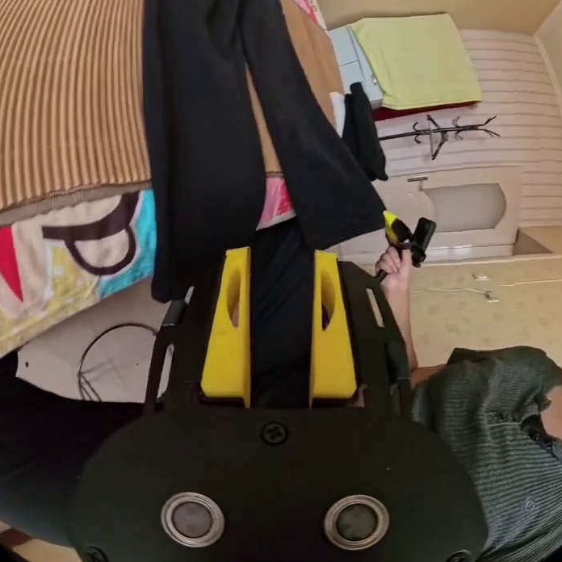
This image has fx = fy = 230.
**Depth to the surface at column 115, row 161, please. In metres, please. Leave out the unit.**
0.19

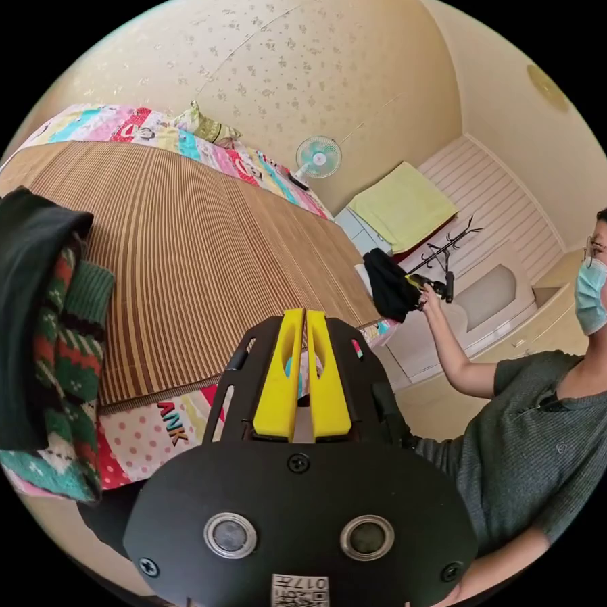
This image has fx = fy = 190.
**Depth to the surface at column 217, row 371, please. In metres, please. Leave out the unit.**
0.32

